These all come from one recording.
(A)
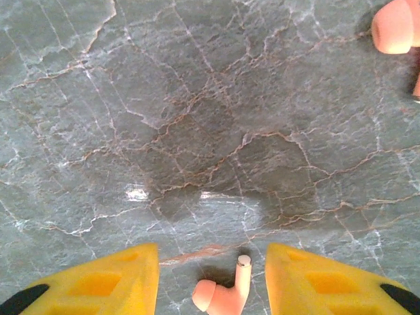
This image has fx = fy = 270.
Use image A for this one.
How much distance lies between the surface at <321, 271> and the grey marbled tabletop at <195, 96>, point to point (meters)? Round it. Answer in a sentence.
They're about 0.06 m apart.

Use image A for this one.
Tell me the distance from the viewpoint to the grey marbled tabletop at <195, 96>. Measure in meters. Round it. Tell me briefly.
Around 0.09 m.

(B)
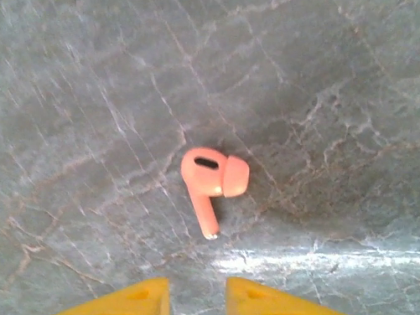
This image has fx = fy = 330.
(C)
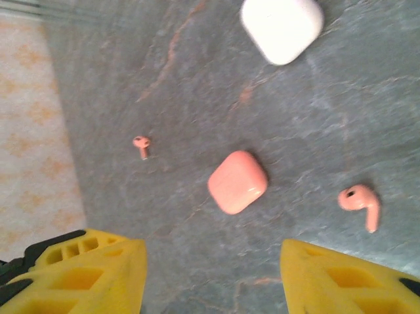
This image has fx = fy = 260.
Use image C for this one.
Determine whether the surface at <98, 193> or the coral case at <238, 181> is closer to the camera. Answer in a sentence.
The coral case at <238, 181> is the nearer one.

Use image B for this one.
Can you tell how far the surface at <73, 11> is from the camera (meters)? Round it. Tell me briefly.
Maybe 0.12 m.

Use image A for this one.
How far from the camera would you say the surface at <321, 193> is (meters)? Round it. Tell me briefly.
Roughly 0.10 m.

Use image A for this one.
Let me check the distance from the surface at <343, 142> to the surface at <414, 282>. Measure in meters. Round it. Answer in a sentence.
It's about 0.07 m.

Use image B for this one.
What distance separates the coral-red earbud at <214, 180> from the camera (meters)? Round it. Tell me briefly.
About 0.10 m from the camera.

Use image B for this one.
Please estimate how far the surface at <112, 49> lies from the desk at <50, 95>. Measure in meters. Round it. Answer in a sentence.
It's about 0.03 m.

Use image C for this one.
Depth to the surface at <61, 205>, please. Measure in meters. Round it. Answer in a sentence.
The surface at <61, 205> sits about 0.68 m away.

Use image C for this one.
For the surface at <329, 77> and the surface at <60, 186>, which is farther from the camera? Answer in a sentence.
That's the surface at <60, 186>.

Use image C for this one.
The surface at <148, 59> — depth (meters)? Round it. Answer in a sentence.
The surface at <148, 59> sits about 0.31 m away.

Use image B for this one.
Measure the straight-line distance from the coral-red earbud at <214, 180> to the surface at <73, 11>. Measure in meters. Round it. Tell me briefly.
Approximately 0.08 m.

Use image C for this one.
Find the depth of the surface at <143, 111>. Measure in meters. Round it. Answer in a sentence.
I'd say 0.35 m.

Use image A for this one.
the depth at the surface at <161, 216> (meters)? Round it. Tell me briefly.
0.11 m from the camera.

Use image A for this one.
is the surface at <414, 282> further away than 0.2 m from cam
No.

